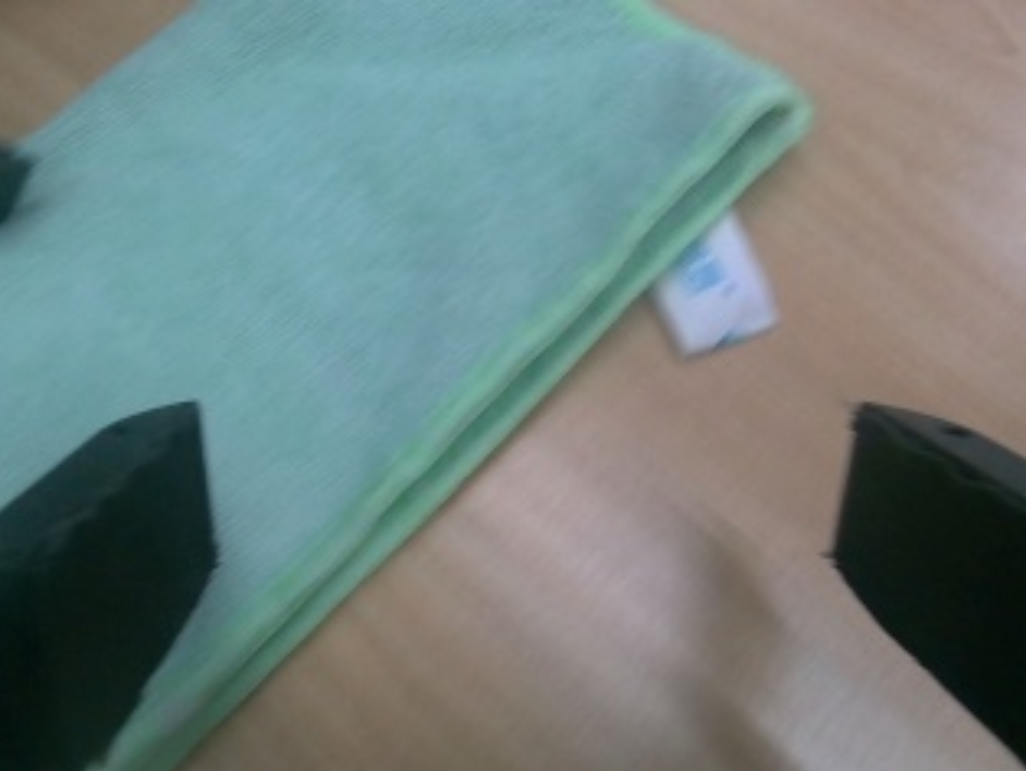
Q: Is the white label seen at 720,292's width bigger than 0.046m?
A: No
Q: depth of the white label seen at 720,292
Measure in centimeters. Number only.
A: 13.9
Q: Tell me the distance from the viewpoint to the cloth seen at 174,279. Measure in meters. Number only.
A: 0.141
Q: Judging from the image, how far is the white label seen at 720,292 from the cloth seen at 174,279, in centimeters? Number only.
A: 10.8
